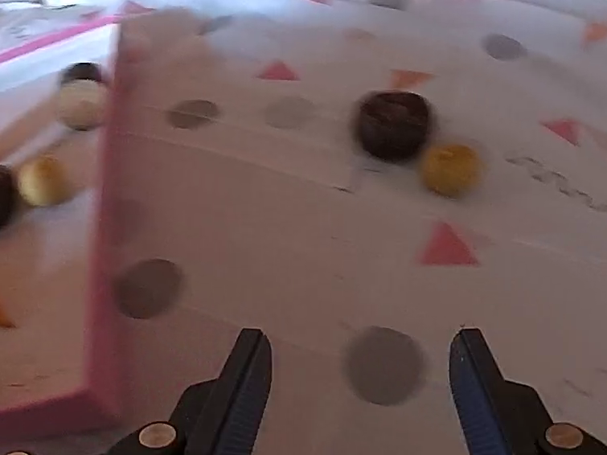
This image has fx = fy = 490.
vertically in the picture, does the pink-rimmed tray at (50, 379) go down or up to reach the dark round fruit at (394, 121)?
up
Which way should someone move the pink-rimmed tray at (50, 379) so it appears centred left-to-right in the photo, with the camera unchanged?
right
Getting the dark round fruit at (394, 121) to the pink-rimmed tray at (50, 379) means moving it which way on screen, right or left?
left
